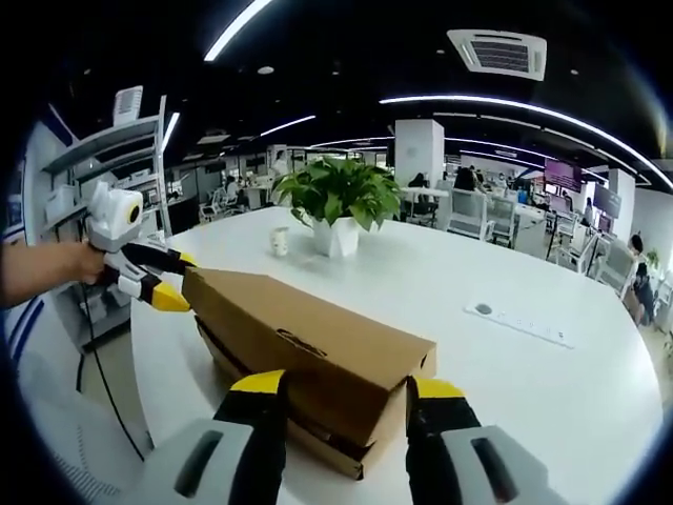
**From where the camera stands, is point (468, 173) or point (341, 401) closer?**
Point (341, 401).

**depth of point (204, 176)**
5.04 m.

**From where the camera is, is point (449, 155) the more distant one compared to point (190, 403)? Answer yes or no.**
Yes.

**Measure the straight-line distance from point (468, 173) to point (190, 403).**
2.73 m.

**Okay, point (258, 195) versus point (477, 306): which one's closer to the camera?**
Point (477, 306).

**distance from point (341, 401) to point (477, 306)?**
0.44 m.

